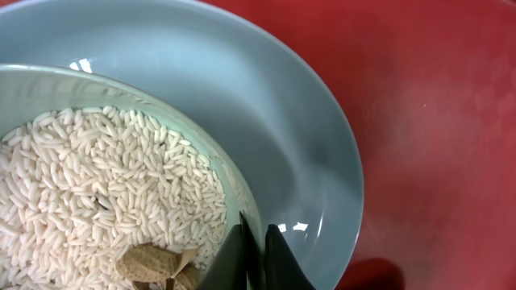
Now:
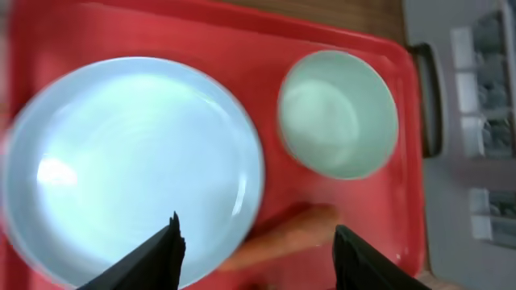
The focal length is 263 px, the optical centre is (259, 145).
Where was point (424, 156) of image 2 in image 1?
out of view
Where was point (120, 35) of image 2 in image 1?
out of view
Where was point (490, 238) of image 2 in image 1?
out of view
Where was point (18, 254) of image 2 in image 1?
out of view
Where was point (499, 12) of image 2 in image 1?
out of view
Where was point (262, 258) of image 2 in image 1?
out of view
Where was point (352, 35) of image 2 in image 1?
out of view
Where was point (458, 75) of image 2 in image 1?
out of view
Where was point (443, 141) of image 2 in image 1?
out of view
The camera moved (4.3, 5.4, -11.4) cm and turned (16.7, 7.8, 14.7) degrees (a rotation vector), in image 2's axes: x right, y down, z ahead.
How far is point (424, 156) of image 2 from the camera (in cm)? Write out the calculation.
In image 1: out of view, so can't triangulate
Depth by eye ≈ 34.6 cm
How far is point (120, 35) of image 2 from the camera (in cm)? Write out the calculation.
In image 1: out of view, so can't triangulate
Depth by eye ≈ 21.5 cm
